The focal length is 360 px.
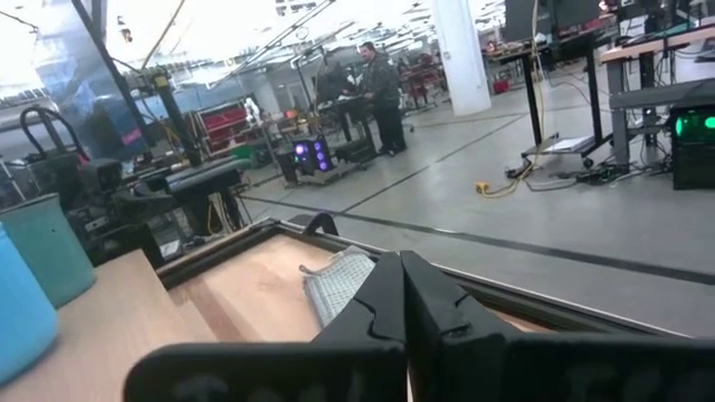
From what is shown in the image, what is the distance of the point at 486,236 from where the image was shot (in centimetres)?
229.6

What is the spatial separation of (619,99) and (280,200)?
3.409 m

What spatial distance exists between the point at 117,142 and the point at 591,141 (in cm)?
317.3

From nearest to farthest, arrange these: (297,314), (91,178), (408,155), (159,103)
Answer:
(297,314) → (91,178) → (159,103) → (408,155)

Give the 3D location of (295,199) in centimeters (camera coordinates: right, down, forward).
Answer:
(-74.2, -4.2, 428.5)

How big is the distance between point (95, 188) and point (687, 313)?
6.120 feet

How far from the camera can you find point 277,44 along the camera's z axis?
5.123m

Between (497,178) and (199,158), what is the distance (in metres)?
2.477

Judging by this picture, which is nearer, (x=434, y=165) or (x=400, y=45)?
(x=434, y=165)

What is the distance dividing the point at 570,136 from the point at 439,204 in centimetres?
131.3

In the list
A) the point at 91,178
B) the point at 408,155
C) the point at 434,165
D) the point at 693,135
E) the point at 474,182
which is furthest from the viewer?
the point at 408,155

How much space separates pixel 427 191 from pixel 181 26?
12.012 feet

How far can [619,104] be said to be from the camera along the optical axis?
7.855 feet

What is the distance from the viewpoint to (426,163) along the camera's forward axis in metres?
4.107

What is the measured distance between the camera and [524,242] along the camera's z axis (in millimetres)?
2097

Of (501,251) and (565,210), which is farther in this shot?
(565,210)

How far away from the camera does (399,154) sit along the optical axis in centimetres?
484.5

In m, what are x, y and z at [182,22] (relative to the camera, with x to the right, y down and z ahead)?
(-2.162, -2.216, 4.417)

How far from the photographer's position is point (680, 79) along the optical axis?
2.434 meters

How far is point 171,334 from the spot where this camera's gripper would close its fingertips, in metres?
0.192

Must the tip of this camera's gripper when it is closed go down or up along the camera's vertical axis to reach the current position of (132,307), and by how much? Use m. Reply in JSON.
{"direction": "down", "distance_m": 0.065}

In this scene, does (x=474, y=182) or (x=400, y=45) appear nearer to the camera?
(x=474, y=182)

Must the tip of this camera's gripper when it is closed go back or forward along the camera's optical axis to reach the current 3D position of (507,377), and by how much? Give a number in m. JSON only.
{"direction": "back", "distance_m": 0.068}

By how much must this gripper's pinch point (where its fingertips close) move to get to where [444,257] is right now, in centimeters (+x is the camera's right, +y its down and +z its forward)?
(50.8, 31.1, 208.4)

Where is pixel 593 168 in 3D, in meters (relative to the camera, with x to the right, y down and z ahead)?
(1.767, -0.262, 2.697)

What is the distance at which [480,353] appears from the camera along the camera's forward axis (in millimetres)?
51

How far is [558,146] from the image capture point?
300.4 cm
